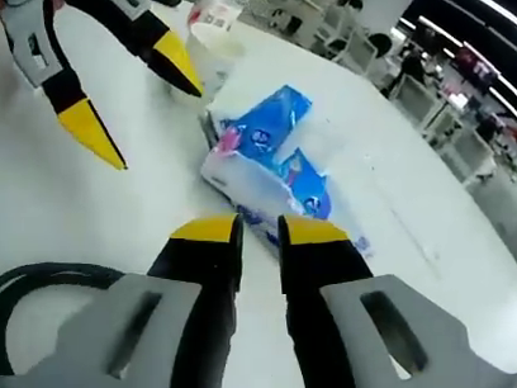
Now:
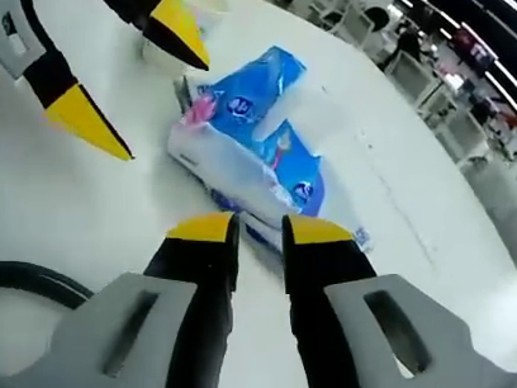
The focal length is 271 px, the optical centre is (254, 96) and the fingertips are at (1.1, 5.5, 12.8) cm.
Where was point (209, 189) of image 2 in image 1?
[236, 205]
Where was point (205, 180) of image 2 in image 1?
[232, 197]
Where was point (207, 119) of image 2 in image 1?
[234, 148]
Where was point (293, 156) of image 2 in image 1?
[304, 176]
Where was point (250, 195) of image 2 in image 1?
[269, 208]
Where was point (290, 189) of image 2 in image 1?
[302, 202]
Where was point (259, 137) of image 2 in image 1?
[277, 161]
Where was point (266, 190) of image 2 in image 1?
[282, 202]
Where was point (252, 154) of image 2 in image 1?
[273, 173]
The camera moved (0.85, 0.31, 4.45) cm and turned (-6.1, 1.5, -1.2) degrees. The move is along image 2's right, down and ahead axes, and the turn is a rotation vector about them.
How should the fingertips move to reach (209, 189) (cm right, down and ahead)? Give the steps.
Match in image 1: (236, 205)
Lens distortion: small
Corrected for the turn = (236, 205) rotated by (6.1, -1.5, 1.2) degrees = (228, 172)
Shift in x = 228 − 209 = 19 px
Pixels from centre = 228 − 254 = -26 px
Depth = (focal length × move right − pixels from centre × move ahead) / shift = (271 × 0.85 − (-26) × 4.45) / 19 = (230.35 − (-115.7)) / 19 = 346.05 / 19 = 18.2 cm
Right of the camera ≈ -3.1 cm
Down from the camera ≈ 6.6 cm
From the fingertips = (right, down, depth) − fingertips = (-3.1, 6.6, 18.2) − (1.1, 5.5, 12.8) = (-4.2, 1.1, 5.4) cm
Between the fingers? no
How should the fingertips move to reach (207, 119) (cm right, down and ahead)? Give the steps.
Match in image 1: (234, 148)
Lens distortion: too large to triangulate
Estimated depth ≈ 17.1 cm
Right of the camera = (x − centre x) × depth / focal length = (207 − 254) × 17.1 / 271 = -3.0 cm
Down from the camera = (y − centre y) × depth / focal length = (119 − 96) × 17.1 / 271 = 1.5 cm
From the fingertips = (right, down, depth) − fingertips = (-3.0, 1.5, 17.1) − (1.1, 5.5, 12.8) = (-4.1, -4.0, 4.3) cm
Between the fingers? no
